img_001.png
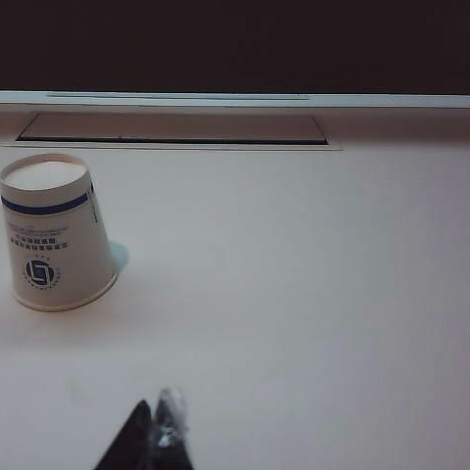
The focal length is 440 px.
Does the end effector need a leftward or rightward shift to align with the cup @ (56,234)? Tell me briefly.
Left, that's it.
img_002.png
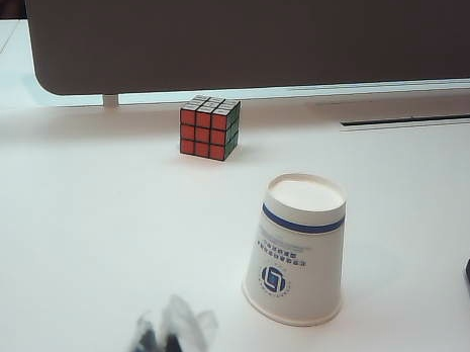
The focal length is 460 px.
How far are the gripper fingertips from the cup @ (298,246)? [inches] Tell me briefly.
Approximately 8.2 in.
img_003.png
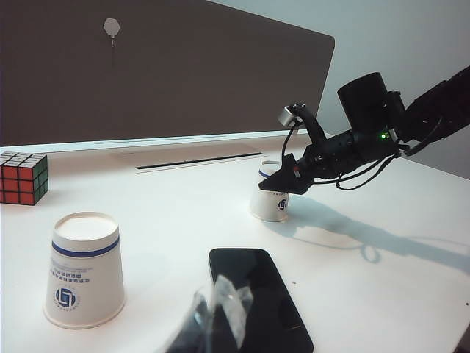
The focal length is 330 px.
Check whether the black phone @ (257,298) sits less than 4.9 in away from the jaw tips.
Nope.
